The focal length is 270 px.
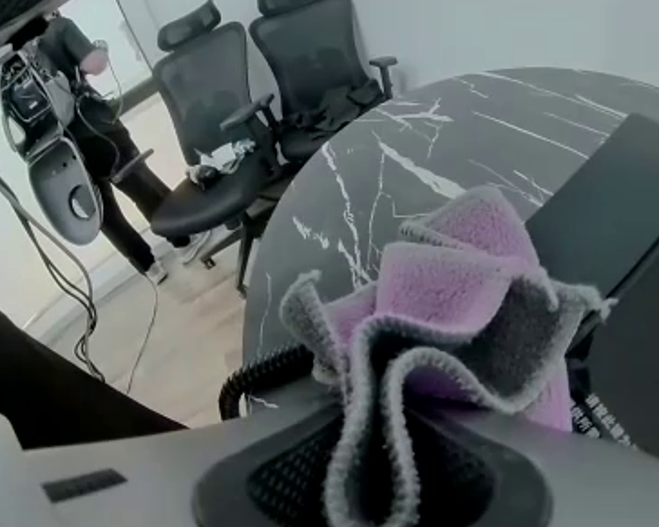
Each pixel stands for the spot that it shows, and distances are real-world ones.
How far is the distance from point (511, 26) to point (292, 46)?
102.2cm

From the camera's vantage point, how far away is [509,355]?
0.080m

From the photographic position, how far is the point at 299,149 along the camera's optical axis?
1059 millimetres

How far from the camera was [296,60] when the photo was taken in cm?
118.1

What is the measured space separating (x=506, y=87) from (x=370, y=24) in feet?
3.770

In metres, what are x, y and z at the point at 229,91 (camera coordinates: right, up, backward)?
(-0.464, 0.750, -1.088)

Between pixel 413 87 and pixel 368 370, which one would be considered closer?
pixel 368 370

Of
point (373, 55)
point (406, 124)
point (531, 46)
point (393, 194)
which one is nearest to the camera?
point (393, 194)

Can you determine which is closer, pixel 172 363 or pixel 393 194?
pixel 393 194

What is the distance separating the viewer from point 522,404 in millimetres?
71

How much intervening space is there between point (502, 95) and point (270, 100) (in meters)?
1.004

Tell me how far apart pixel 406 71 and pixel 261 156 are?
751 mm

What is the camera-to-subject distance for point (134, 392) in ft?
3.890

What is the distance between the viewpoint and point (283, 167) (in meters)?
1.146

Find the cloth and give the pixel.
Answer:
[451, 319]

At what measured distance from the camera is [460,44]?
2.347 ft

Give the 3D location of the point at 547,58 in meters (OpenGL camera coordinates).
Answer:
(0.544, 0.543, -0.471)

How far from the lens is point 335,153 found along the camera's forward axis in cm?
34.1
